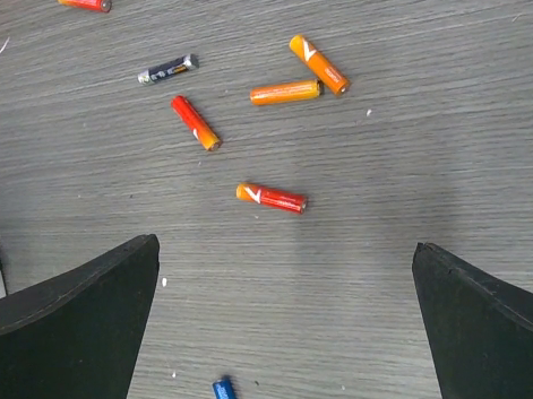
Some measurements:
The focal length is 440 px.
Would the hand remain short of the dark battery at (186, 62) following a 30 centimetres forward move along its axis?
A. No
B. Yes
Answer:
A. No
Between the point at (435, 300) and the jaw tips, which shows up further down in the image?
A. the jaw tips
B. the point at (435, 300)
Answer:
B. the point at (435, 300)
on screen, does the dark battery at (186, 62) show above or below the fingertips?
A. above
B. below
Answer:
A. above
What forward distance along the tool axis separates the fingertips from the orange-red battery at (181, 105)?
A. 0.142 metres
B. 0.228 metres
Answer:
A. 0.142 metres
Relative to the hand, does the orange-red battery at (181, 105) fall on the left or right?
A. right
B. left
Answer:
B. left
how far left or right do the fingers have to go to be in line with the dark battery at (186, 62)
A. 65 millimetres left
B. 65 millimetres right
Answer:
A. 65 millimetres left
